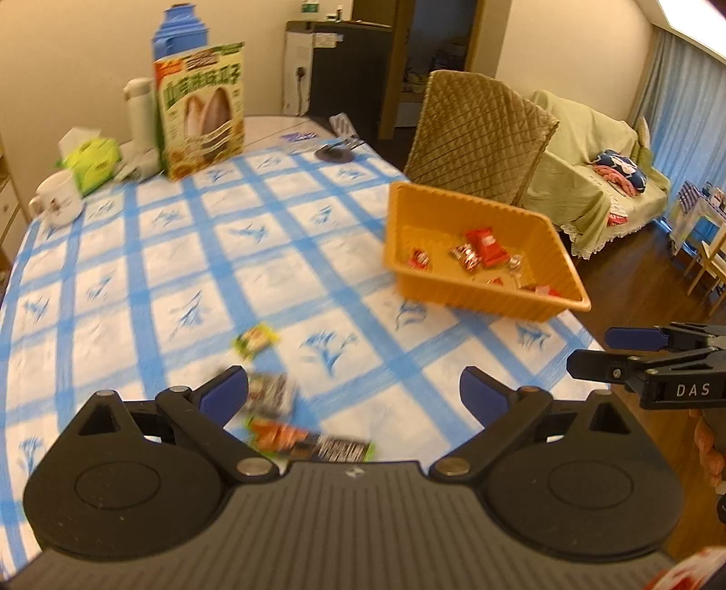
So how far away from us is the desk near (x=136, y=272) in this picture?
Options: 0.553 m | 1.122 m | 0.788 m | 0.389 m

0.389 m

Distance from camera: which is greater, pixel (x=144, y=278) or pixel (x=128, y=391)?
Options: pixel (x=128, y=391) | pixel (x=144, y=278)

pixel (x=144, y=278)

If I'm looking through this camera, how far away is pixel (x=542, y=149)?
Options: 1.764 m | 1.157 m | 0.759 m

0.759 m

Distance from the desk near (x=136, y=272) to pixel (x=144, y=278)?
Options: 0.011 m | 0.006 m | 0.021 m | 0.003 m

0.021 m

